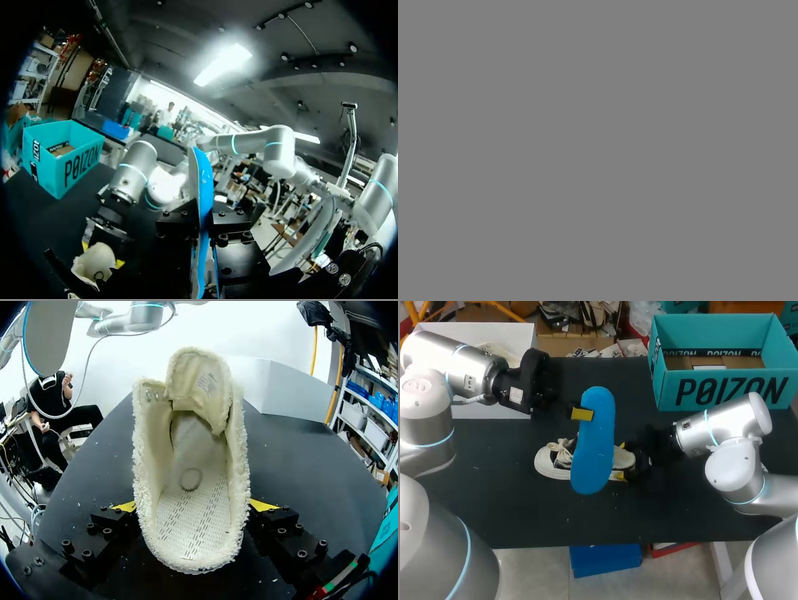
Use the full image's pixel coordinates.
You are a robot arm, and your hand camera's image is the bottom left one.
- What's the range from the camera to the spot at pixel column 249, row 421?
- 0.286 m
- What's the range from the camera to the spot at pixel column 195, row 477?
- 0.137 m
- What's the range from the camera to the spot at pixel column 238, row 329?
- 1.025 m
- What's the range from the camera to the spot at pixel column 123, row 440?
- 0.207 m
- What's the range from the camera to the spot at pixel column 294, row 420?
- 0.324 m
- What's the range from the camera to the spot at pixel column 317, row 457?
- 0.199 m
